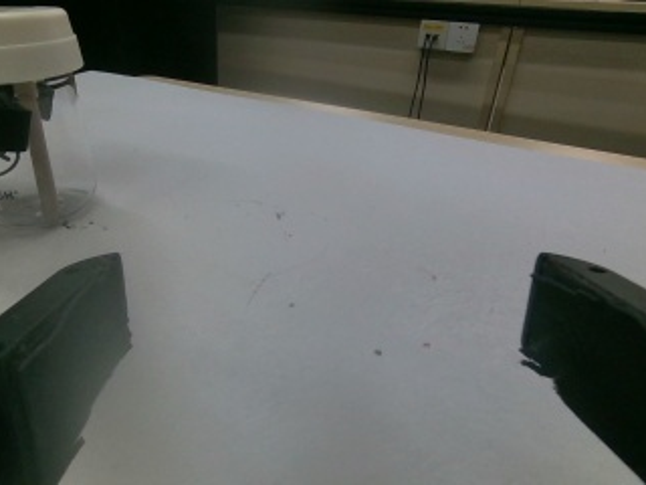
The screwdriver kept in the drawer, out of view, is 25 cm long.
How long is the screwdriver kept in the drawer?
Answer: The screwdriver in the drawer is 25 cm long.
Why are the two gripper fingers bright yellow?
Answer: The gripper fingers aren't yellow; they are a dark, nearly black colour.
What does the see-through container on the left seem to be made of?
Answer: It seems to be made of clear plastic or glass.
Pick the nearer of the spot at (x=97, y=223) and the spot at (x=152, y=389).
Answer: the spot at (x=152, y=389)
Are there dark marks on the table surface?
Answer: Yes, several small ones.
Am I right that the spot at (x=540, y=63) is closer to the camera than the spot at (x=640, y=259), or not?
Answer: no
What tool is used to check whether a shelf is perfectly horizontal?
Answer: A spirit level.
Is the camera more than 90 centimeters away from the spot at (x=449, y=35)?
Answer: yes
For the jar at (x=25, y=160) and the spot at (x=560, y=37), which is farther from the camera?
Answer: the spot at (x=560, y=37)
